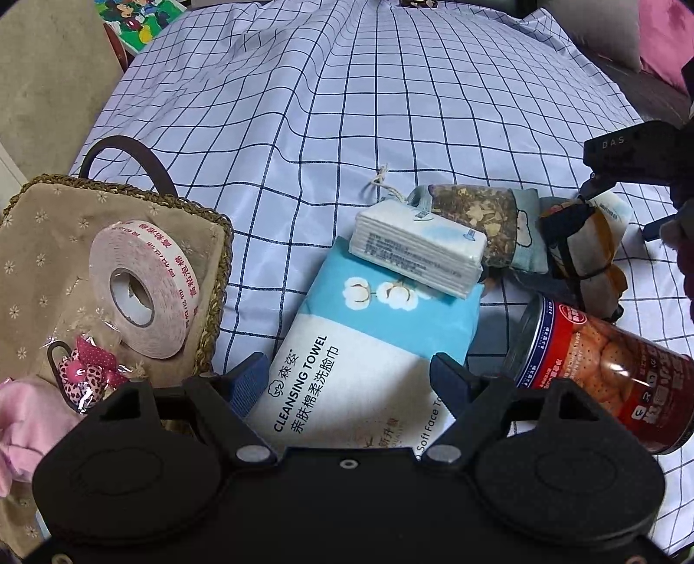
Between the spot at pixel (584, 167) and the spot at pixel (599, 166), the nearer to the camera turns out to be the spot at pixel (599, 166).
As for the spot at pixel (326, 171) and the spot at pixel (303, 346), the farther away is the spot at pixel (326, 171).
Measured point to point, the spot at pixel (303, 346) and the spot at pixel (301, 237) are 11.3 cm apart.
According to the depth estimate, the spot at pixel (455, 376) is 10.9 cm from the camera.
